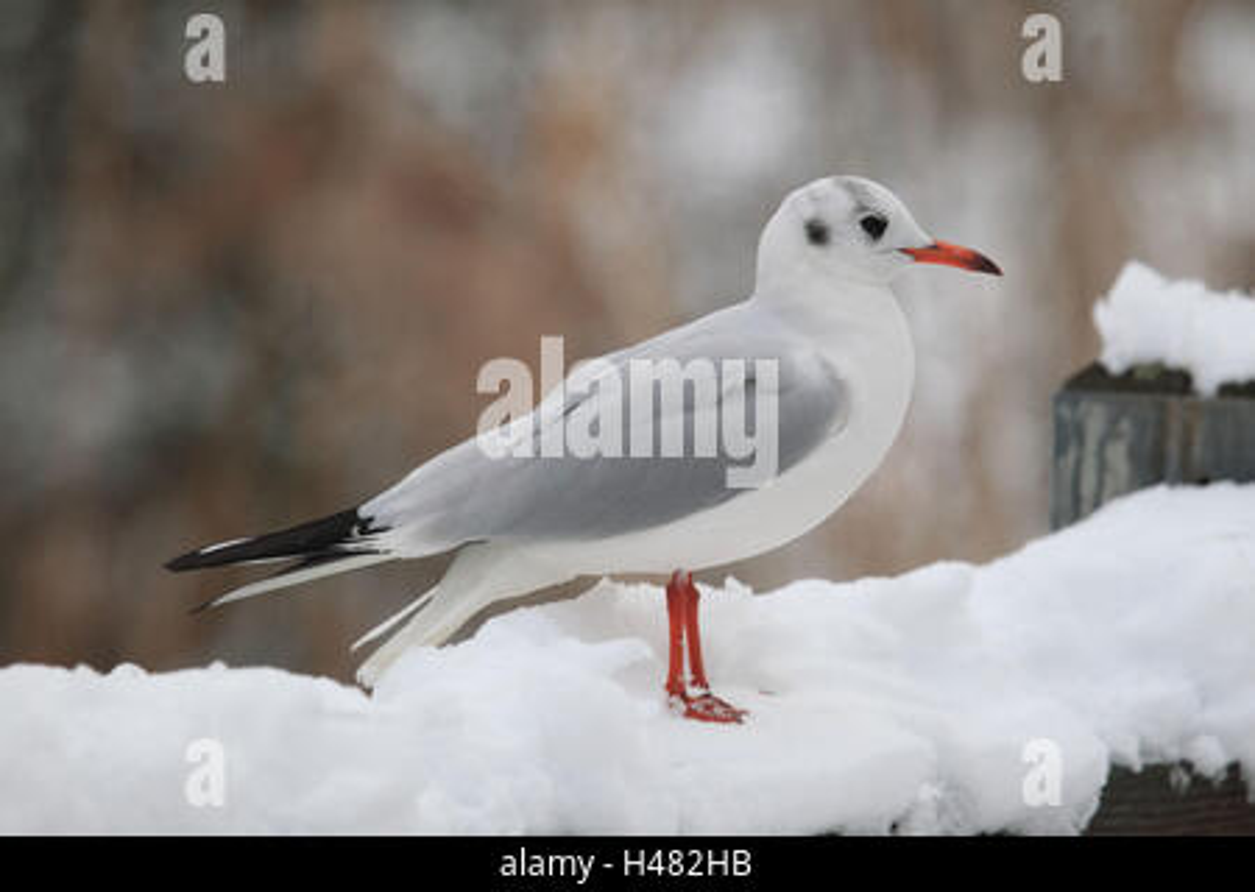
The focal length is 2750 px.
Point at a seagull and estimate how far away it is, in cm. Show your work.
Position in the image: (659, 500)
Edges: (207, 606), (994, 266)
Span in pixels = sqrt((994 - 207)^2 + (606 - 266)^2) = 857 px
Real span: about 34.0 cm
Depth = focal length * real span / span in pixels = 2750 * 34.0 / 857 = 109.1 cm
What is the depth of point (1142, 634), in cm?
111.6
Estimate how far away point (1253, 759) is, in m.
1.063
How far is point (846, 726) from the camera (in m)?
1.010
